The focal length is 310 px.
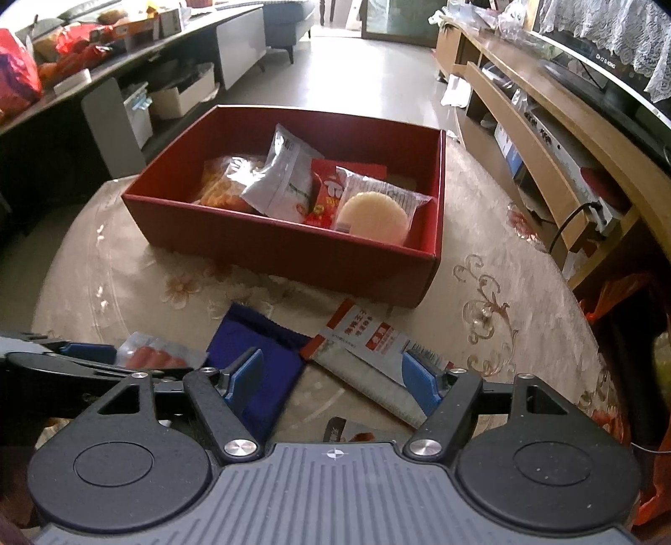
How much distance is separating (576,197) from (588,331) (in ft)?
0.585

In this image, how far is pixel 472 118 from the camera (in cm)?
79.8

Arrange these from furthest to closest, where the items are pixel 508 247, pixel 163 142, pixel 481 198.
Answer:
1. pixel 163 142
2. pixel 481 198
3. pixel 508 247

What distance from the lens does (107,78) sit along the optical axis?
0.399 m

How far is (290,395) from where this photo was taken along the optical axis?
0.710 feet

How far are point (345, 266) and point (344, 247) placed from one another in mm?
22

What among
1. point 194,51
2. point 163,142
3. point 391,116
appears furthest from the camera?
point 391,116

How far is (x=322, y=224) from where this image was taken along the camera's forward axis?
0.924 ft

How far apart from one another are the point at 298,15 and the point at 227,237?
166.7 cm

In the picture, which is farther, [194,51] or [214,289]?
[194,51]

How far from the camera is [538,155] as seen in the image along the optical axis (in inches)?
15.27

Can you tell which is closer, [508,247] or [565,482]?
[565,482]

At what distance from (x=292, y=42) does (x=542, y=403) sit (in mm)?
1842

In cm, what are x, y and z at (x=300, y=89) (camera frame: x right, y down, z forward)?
(-15.0, -86.2, 120.0)

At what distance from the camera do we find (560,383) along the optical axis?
0.694ft

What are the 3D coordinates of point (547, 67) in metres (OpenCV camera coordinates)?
(0.511, -0.519, 0.485)

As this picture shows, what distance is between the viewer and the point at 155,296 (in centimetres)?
25.8

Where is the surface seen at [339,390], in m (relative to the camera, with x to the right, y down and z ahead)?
(0.004, 0.079, 0.219)

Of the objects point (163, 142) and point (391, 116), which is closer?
point (163, 142)

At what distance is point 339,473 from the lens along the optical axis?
49 mm

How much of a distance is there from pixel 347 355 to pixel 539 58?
1061 millimetres

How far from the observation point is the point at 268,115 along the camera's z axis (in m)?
0.326

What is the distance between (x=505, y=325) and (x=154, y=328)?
307mm
